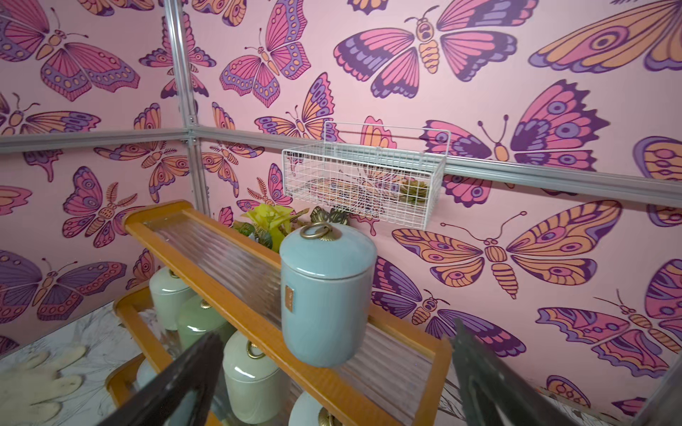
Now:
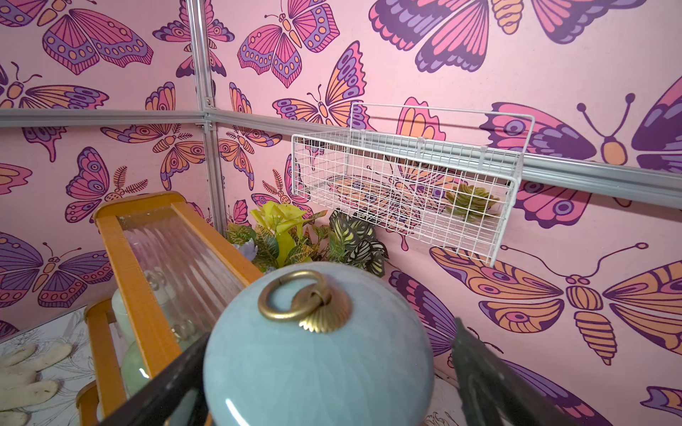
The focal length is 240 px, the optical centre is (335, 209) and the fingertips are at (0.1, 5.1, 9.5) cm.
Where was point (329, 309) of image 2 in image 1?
[331, 237]
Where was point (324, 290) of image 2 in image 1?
[327, 230]
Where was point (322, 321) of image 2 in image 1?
[329, 241]
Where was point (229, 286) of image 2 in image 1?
[251, 261]
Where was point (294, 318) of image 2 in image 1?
[318, 236]
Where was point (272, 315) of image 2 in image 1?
[308, 240]
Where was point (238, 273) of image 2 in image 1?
[257, 252]
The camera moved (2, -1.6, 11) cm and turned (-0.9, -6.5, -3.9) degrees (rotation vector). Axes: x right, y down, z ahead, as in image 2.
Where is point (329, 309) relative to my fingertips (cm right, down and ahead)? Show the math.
In image 1: (331, 237)
Lens distortion: small
Without the rotation = (331, 237) rotated by (0.9, 6.5, 3.9) degrees = (356, 234)
Shift in y = 234 - 309 = -75 px
Pixels from centre = 234 - 209 = 25 px
Depth = (focal length * move down - pixels from centre * move ahead) / shift = (240 * (-1.6) - 25 * 11) / (-75) = (-384 - 275) / (-75) = -659 / (-75) = 8.8 cm
Right of the camera: about -0.2 cm
Down from the camera: about 3.4 cm
Offset = (right, down, depth) - fingertips = (-0.2, 3.4, 8.8) - (0.1, 5.1, 9.5) = (-0.3, -1.7, -0.7) cm
Is that point where the fingertips would close? maybe
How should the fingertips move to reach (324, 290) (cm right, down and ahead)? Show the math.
In image 1: (327, 230)
Lens distortion: small
Without the rotation = (327, 230) rotated by (0.9, 6.5, 3.9) degrees = (353, 227)
Shift in y = 227 - 290 = -63 px
Pixels from centre = 227 - 209 = 18 px
Depth = (focal length * move down - pixels from centre * move ahead) / shift = (240 * (-1.6) - 18 * 11) / (-63) = (-384 - 198) / (-63) = -582 / (-63) = 9.2 cm
Right of the camera: about -0.4 cm
Down from the camera: about 2.9 cm
Offset = (right, down, depth) - fingertips = (-0.4, 2.9, 9.2) - (0.1, 5.1, 9.5) = (-0.5, -2.2, -0.3) cm
Is that point where the fingertips would close? no
